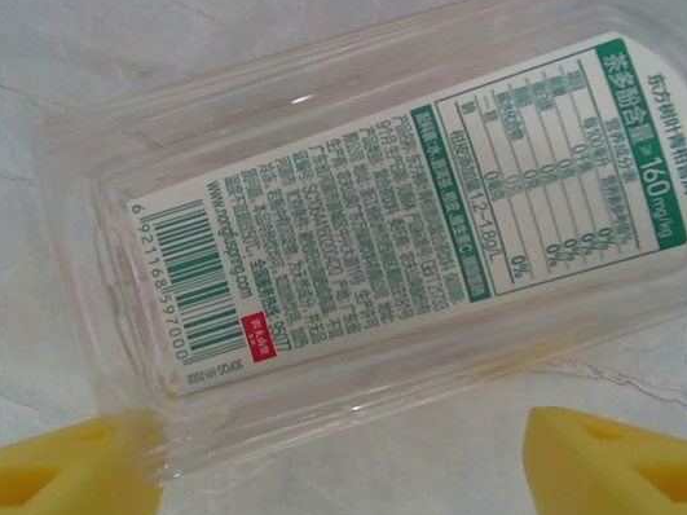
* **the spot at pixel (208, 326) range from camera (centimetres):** 12.0
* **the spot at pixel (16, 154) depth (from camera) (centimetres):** 12.2
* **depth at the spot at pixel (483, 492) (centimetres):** 12.5
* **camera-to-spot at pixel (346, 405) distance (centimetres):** 12.4
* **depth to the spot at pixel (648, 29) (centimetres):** 12.7
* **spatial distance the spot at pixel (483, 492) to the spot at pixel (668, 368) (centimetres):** 5.5
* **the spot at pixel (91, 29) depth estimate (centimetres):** 12.3
